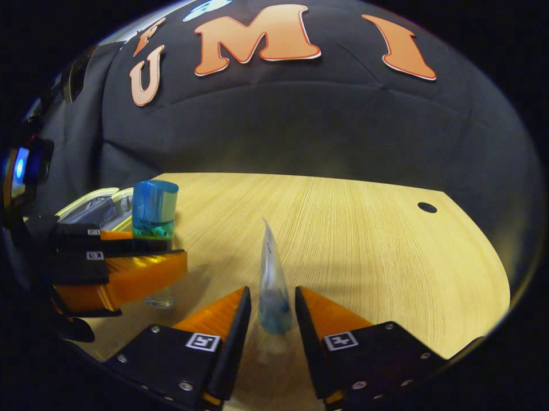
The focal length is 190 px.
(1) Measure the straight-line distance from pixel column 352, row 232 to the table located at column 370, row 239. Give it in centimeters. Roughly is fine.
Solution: 3 centimeters
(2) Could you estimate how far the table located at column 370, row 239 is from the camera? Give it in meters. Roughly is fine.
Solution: 0.26 meters
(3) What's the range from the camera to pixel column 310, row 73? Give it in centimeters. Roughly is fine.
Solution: 32 centimeters
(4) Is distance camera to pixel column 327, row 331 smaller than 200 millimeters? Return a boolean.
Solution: True
